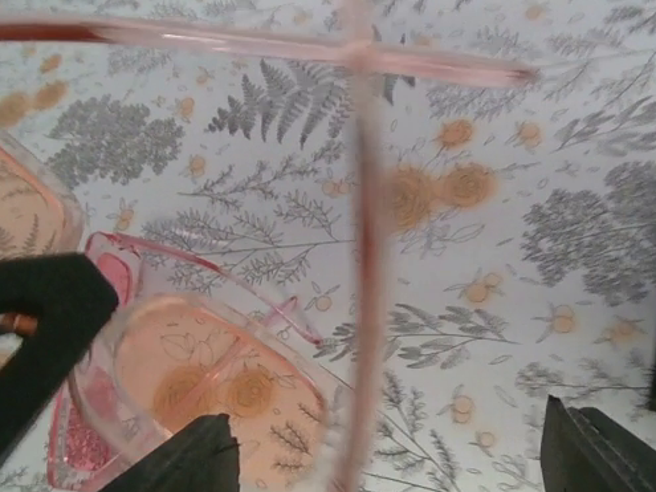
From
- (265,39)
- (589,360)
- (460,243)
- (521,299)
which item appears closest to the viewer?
(589,360)

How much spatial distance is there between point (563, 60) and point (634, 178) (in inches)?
3.77

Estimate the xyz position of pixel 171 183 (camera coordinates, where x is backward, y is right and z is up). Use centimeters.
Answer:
(-41.4, -10.9, 4.4)

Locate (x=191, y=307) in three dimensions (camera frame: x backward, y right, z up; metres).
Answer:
(-0.364, -0.083, -0.038)

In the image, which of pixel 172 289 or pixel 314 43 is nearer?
pixel 172 289

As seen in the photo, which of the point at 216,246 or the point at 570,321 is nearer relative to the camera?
the point at 570,321

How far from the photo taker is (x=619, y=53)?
33.6 centimetres

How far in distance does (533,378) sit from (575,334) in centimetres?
3.1

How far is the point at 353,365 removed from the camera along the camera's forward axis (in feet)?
1.025

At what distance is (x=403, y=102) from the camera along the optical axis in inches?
14.83

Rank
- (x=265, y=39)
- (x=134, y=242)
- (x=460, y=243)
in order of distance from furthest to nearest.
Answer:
(x=265, y=39) > (x=134, y=242) > (x=460, y=243)

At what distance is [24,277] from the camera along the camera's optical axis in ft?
0.393

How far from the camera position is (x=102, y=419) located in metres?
0.352

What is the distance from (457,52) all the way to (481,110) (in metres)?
0.054

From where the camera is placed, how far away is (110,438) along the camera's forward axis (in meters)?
0.345

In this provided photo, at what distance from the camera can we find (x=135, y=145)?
44.3 centimetres

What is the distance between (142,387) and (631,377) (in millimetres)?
273

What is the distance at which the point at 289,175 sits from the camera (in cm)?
38.2

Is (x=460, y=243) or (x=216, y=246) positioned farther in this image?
(x=216, y=246)

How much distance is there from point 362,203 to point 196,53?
21.0 centimetres

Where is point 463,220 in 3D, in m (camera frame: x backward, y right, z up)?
(-0.326, 0.079, 0.015)

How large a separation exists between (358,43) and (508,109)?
5.02 inches

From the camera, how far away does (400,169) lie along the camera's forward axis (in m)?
0.355
